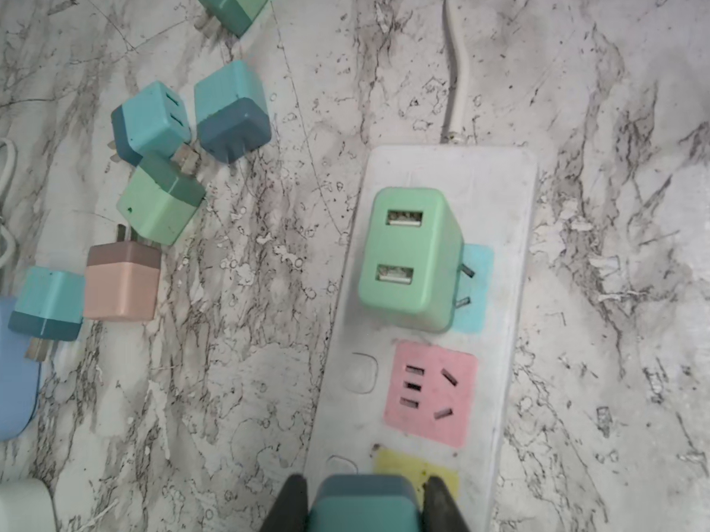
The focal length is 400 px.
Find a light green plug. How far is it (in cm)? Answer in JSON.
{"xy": [408, 259], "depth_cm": 12.8}
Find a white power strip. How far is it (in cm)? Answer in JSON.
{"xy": [503, 339], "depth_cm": 15.7}
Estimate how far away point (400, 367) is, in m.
0.169
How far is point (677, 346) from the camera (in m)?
0.160
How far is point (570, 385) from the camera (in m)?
0.171
